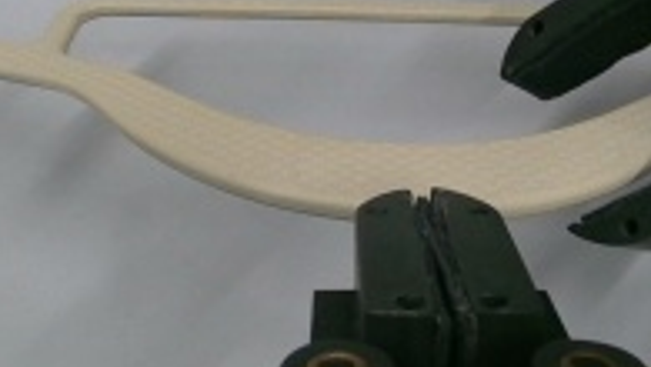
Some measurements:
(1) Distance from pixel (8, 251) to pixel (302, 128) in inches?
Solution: 3.0 in
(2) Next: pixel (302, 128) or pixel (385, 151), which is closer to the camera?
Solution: Pixel (385, 151)
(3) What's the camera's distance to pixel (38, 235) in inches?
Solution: 7.0 in
